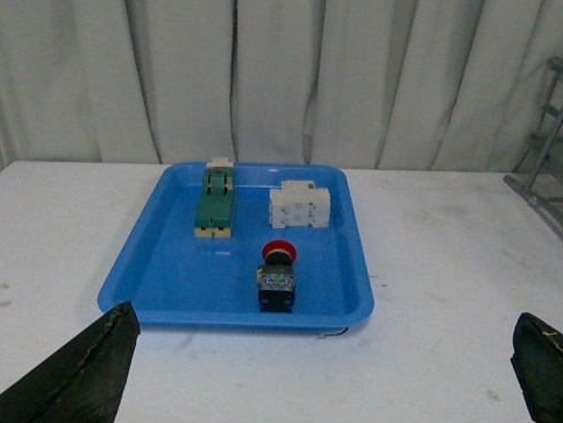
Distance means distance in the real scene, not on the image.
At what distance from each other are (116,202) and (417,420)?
1.530ft

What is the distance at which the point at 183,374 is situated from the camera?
397 millimetres

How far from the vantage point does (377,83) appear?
2.122 ft

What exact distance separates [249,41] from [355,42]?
140 millimetres

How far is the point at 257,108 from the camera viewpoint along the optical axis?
0.664 meters

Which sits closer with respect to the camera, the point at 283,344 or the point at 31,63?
the point at 283,344

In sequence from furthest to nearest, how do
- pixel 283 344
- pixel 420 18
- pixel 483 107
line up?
pixel 483 107 > pixel 420 18 > pixel 283 344

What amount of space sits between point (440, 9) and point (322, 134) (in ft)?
0.740

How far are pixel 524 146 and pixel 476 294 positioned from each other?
0.327m

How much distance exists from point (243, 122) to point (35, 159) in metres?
0.343

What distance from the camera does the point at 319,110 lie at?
671 mm

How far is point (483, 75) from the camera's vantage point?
2.078 ft

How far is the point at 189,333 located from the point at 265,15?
399mm

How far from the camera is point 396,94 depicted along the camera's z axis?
0.665 metres

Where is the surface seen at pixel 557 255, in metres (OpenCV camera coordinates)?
(0.332, 0.053, 0.558)

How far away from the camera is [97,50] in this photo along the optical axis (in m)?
0.613

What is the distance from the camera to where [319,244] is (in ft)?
1.857

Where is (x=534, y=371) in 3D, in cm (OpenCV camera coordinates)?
(5.0, 3.2, 9.2)

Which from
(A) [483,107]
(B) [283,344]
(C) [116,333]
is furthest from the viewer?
(A) [483,107]

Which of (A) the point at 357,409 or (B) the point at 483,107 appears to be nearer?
(A) the point at 357,409

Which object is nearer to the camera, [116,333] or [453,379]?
[116,333]

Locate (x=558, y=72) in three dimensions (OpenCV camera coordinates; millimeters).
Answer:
(368, -184, 615)

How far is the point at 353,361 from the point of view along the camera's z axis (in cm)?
41.4
